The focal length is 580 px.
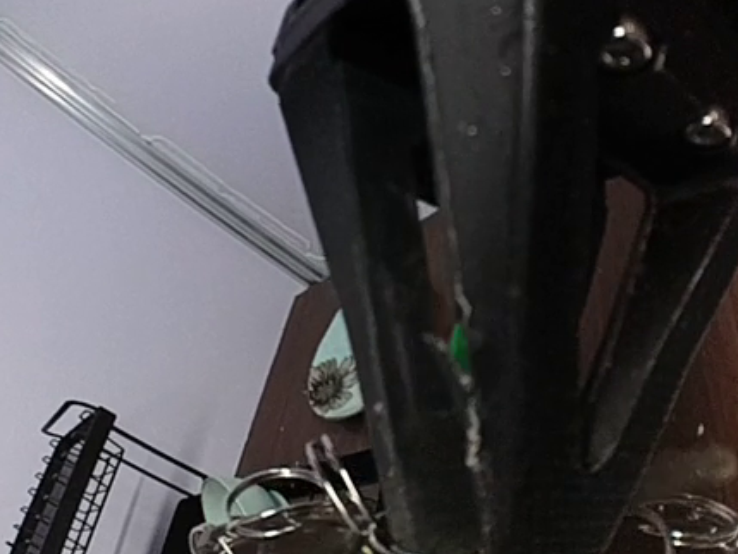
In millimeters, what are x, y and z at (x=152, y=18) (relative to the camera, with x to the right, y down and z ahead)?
(-289, -337, 675)

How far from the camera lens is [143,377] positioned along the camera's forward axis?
0.750 m

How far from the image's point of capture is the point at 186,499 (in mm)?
691

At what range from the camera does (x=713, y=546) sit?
265mm

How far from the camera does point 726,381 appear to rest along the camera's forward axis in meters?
0.316

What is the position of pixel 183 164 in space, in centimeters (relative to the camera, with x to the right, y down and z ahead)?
(-29.5, -17.6, 87.4)

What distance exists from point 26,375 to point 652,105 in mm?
759

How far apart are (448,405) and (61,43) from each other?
0.879m

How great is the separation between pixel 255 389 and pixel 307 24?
0.812 metres

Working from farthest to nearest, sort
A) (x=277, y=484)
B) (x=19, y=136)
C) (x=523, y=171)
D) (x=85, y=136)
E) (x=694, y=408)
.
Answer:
1. (x=85, y=136)
2. (x=19, y=136)
3. (x=277, y=484)
4. (x=694, y=408)
5. (x=523, y=171)

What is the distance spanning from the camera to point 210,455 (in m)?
0.770

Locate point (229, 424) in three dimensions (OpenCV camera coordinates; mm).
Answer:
(-202, 214, 808)

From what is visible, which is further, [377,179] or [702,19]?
[377,179]

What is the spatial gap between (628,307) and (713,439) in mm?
305

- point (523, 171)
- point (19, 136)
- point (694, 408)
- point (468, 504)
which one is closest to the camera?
point (523, 171)

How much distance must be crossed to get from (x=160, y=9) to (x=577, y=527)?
30.18 inches

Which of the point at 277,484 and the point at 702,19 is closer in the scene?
the point at 702,19

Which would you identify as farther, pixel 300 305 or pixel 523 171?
pixel 300 305

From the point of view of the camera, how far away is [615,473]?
0.064 m

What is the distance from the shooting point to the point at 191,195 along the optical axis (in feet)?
2.928

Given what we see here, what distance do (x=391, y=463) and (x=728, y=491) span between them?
30.2cm

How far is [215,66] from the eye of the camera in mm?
722

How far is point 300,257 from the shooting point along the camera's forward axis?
0.974m
